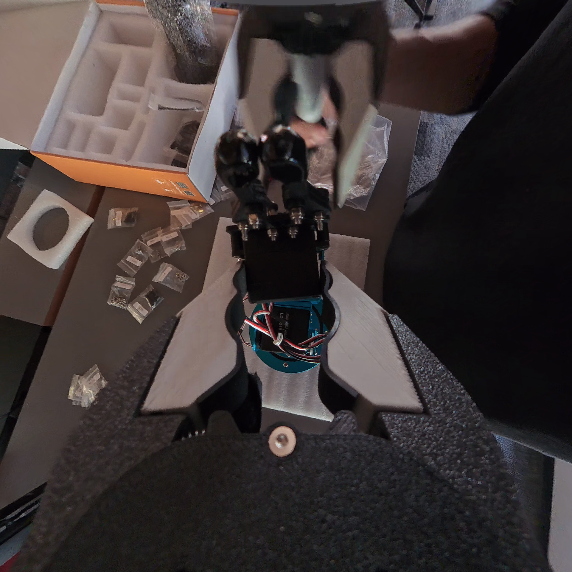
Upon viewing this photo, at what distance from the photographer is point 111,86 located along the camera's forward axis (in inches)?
18.70

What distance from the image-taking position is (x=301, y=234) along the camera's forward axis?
12.5cm

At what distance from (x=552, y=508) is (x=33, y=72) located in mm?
2335

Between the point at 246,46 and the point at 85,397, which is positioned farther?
the point at 85,397

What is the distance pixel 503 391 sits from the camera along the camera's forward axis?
19.6 cm

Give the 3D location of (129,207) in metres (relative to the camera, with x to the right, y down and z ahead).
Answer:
(-0.309, -0.155, 0.472)

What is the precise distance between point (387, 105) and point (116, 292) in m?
0.630

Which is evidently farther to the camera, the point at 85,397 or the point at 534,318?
the point at 85,397

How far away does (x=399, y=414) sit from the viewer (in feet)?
0.200

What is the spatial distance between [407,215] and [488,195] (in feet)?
0.588

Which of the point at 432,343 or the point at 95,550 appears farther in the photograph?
the point at 432,343

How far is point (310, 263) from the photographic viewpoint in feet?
0.421

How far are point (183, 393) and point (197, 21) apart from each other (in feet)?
2.044

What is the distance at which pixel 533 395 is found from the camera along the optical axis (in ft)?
0.574

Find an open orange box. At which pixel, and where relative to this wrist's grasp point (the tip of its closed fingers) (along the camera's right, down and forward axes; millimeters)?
[130,176], offset (-269, -175, 262)

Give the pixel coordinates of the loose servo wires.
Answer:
(278, 337)

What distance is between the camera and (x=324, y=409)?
385mm

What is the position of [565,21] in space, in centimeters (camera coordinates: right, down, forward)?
(20.5, -19.4, 17.6)

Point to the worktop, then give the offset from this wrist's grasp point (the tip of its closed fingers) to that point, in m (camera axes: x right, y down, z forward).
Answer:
(102, 340), offset (-0.330, 0.113, 0.278)

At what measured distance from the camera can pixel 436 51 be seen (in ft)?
0.871
